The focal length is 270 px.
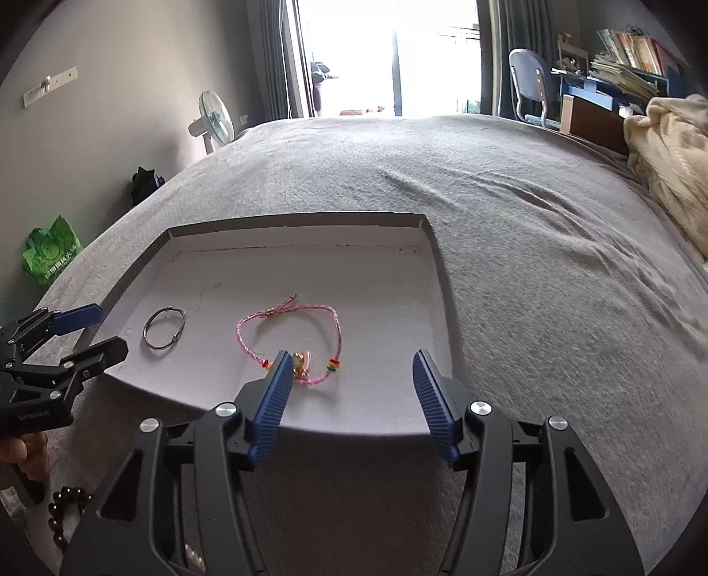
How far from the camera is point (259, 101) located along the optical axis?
2.018 meters

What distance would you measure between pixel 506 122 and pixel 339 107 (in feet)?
7.577

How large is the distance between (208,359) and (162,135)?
1.797 meters

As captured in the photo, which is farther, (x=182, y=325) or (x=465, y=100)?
(x=465, y=100)

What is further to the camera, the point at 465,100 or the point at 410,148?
the point at 465,100

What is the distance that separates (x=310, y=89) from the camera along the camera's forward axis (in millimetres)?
2079

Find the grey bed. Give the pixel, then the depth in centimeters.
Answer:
[552,265], 21.8 centimeters

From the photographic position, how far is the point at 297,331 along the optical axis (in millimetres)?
194

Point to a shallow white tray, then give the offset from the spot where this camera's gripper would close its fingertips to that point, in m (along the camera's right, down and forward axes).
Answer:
(398, 275), offset (0.039, -0.050, 0.099)

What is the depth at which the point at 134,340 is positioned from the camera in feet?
0.617

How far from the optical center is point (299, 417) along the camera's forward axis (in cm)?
14.6

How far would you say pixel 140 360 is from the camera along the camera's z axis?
0.569 feet

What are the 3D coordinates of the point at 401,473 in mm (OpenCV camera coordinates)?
(26, 96, 118)

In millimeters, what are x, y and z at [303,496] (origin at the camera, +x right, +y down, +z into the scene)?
(-25, 107, 112)

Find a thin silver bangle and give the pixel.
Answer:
(164, 328)

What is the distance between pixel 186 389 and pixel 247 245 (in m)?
0.166

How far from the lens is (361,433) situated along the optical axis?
0.137m

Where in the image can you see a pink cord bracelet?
[290,341]

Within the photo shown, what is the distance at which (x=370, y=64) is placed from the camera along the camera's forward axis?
1.943m

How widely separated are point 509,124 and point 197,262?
933 mm

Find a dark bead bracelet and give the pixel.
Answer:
(66,514)

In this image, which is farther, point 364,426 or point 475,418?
point 364,426
